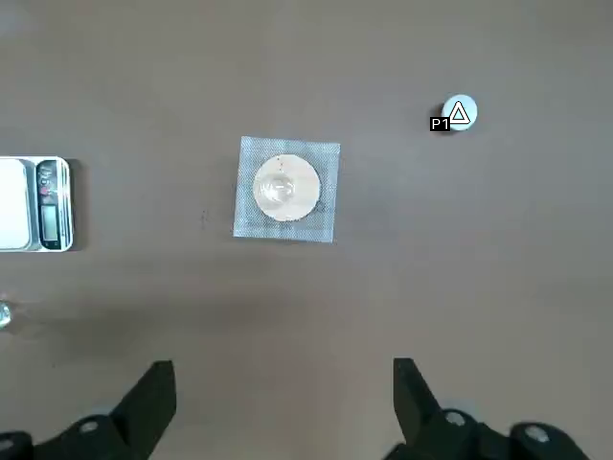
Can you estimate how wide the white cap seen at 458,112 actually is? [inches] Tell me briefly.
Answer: 2.1 inches wide.
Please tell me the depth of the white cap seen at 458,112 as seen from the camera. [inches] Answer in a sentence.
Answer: The camera is 21.5 inches from the white cap seen at 458,112.
